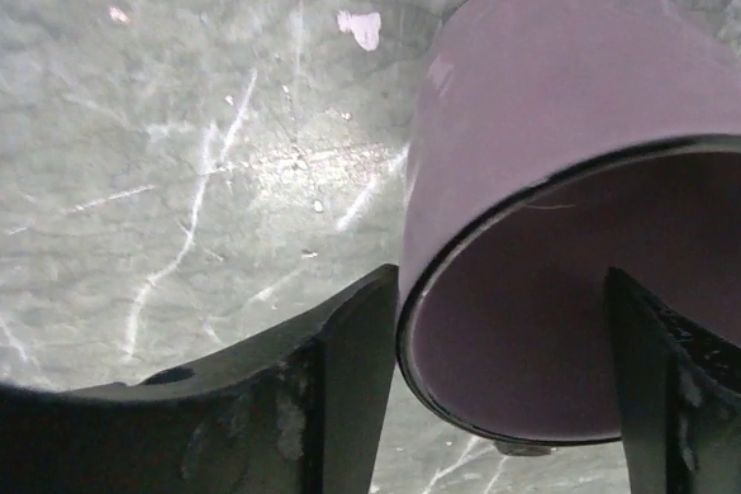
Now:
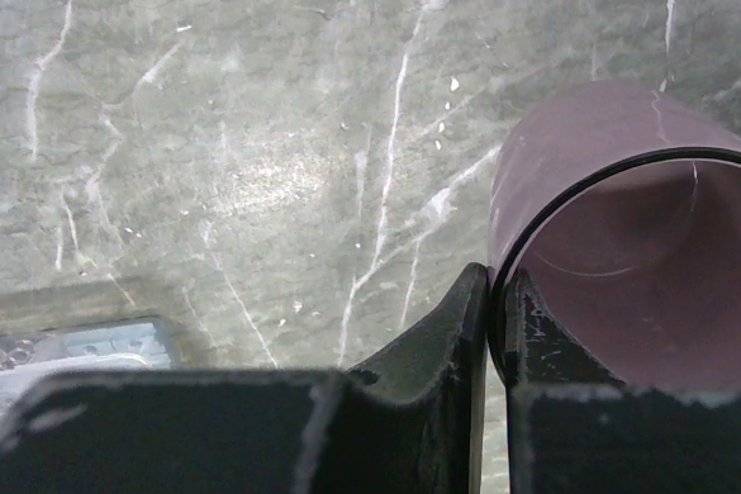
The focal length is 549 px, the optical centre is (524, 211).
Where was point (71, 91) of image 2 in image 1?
[178, 304]
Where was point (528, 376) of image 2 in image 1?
on the gripper
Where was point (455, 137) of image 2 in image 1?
hidden
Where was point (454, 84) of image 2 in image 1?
hidden
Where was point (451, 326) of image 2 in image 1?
on the gripper
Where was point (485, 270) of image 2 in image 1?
on the gripper
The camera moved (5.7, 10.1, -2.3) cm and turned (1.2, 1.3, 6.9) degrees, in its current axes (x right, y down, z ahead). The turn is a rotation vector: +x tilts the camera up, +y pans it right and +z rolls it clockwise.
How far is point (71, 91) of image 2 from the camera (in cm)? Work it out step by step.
Same point in image 1: (178, 304)
Lens distortion: small
Without the rotation = (178, 304) rotated by (-1.2, -1.3, -6.9) degrees = (173, 360)
Shift in y = 360 − 91 = 269 px
Pixels from centre = 360 − 211 = 149 px
Depth = (focal length × move down − pixels from centre × move ahead) / shift = (549 × 10.1 − 149 × (-2.3)) / 269 = (5544.9 − (-342.7)) / 269 = 5887.6 / 269 = 21.9 cm
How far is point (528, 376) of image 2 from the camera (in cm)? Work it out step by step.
Same point in image 1: it moves with the camera, so can't triangulate
Depth ≈ 7.5 cm
